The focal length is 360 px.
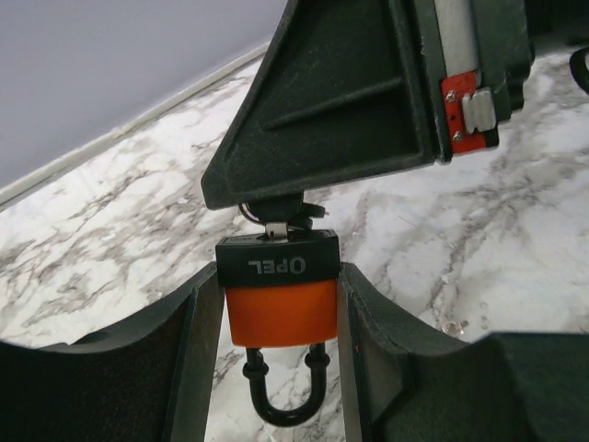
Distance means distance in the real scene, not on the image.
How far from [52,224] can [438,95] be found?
17.60 inches

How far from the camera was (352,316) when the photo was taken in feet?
0.32

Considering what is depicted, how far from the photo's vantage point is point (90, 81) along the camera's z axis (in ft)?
1.46

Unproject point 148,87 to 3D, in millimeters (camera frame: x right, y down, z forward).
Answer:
(-207, -191, 497)

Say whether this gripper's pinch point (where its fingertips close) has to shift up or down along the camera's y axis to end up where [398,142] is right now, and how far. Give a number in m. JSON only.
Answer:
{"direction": "up", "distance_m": 0.044}

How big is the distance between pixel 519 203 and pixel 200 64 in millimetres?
452

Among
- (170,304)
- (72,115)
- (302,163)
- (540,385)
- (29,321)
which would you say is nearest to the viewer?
(540,385)

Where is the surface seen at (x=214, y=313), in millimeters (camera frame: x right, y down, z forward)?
(-27, 29, 119)

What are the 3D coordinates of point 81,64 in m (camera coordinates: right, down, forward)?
(-0.259, -0.192, 0.426)

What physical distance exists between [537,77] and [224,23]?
41.8 centimetres

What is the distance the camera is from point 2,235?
16.03 inches

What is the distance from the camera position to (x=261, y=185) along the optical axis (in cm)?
12.7

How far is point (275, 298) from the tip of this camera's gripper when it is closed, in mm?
19

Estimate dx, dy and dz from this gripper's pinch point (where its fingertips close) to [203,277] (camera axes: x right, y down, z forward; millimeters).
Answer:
(-24, -1, -28)

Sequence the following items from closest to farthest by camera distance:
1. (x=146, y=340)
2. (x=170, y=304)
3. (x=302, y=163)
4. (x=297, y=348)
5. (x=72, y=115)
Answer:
(x=146, y=340) < (x=170, y=304) < (x=302, y=163) < (x=297, y=348) < (x=72, y=115)

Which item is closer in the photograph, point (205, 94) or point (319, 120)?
point (319, 120)

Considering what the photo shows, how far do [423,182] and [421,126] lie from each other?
29.8 centimetres

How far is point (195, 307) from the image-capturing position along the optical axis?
97 millimetres

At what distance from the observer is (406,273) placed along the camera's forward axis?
0.33 m

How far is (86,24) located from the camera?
1.324 ft

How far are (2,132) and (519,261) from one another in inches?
22.57

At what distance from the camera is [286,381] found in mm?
290

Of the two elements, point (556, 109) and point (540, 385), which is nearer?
point (540, 385)

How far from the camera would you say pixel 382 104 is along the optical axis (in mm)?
109

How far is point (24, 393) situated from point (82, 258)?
1.276 feet

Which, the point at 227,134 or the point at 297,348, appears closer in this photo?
the point at 227,134

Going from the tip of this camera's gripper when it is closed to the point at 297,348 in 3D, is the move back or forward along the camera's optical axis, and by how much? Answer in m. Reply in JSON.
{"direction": "forward", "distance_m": 0.154}
